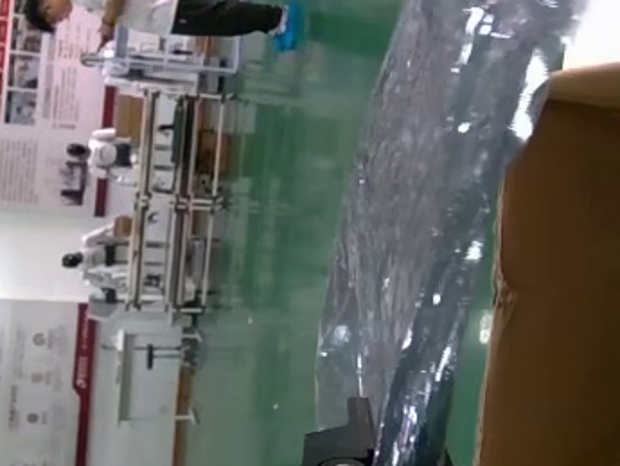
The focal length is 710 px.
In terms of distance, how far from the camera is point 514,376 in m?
0.375

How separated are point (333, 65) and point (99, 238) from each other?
130.88 inches

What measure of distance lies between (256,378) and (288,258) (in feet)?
3.261

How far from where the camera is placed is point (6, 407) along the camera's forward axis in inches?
247.75

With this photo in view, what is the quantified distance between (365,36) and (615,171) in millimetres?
2813

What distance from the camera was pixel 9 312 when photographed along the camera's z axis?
6198mm

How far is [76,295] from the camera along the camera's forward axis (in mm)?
6404

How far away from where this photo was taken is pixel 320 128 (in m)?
3.648

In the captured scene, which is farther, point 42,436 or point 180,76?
point 42,436

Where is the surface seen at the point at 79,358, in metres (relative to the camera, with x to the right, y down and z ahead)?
(-1.980, 1.073, 6.310)

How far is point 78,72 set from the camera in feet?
19.857

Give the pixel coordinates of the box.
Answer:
[599, 274]

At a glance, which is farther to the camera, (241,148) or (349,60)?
(241,148)

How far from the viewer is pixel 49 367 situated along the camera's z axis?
629.4cm

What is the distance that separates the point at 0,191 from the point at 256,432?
10.758ft

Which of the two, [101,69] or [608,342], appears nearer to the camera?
[608,342]

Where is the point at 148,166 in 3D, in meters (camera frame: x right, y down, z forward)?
(-1.326, -0.555, 5.852)

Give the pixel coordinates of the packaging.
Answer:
[491,92]

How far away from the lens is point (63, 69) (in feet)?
19.811
